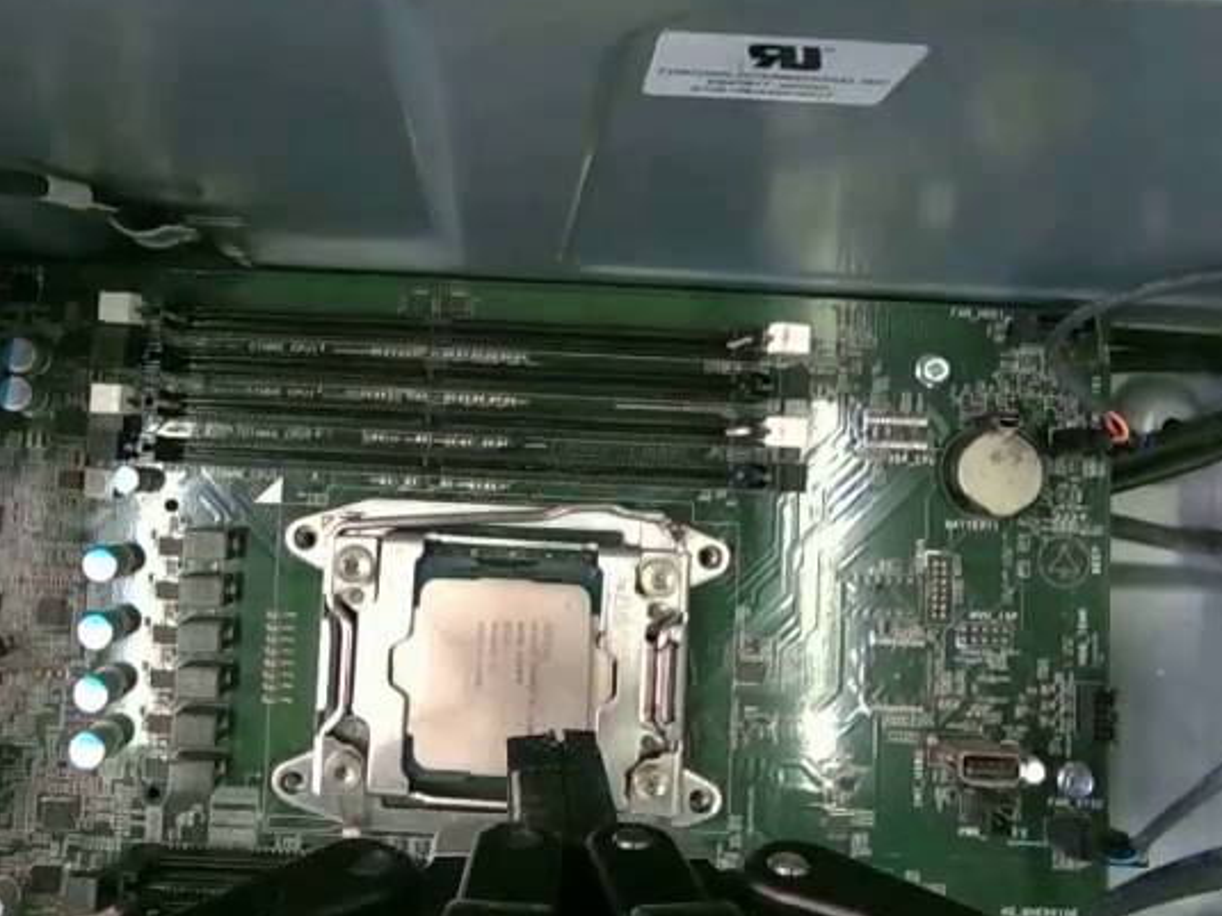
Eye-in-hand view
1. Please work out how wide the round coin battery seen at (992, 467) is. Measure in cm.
2.3cm.
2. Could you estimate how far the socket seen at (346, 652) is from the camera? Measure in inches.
8.1in.
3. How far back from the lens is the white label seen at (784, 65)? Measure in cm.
10.5cm.
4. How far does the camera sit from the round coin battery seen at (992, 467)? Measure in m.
0.208m.
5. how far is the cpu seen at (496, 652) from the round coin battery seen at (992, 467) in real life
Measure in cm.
12.2cm.
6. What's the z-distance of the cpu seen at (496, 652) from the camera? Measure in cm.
20.2cm.
